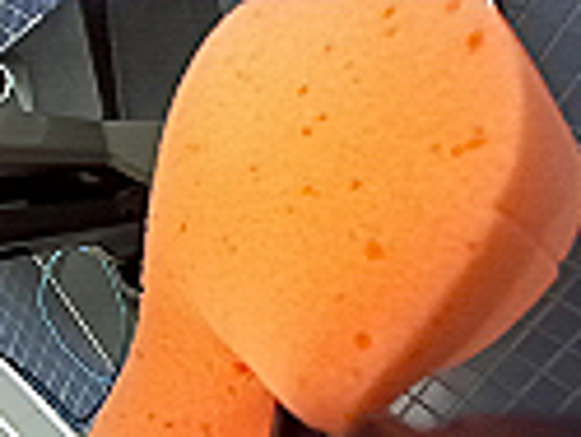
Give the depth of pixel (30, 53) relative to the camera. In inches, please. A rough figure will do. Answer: I'd estimate 20 in.
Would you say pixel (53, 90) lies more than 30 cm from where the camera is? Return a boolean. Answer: true
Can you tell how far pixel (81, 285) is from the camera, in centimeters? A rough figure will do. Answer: Depth: 51 cm.
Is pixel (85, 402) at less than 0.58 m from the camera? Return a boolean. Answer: false
